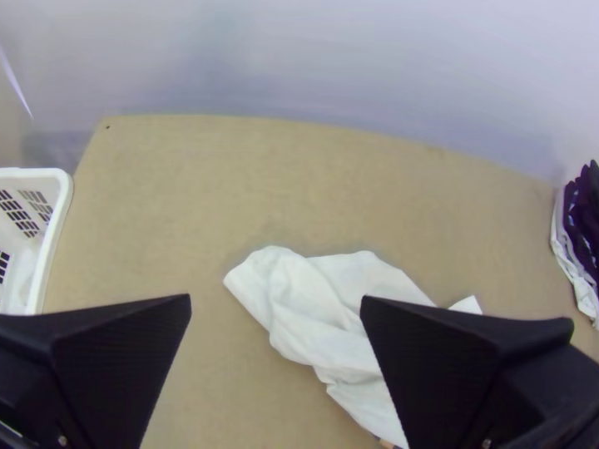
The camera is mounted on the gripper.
nearer to lens (the surface at (329, 129) / the surface at (402, 111)): The surface at (329, 129)
distance camera to the surface at (242, 220): 35 cm
the surface at (426, 380) depth (from camera): 6 cm
distance the surface at (71, 181) to the surface at (327, 33): 47 cm
est. distance the surface at (329, 129) to the surface at (426, 380): 43 cm
straight-line distance the surface at (242, 220) to the surface at (233, 164): 9 cm
sensor-to-surface at (327, 33) distance: 41 cm
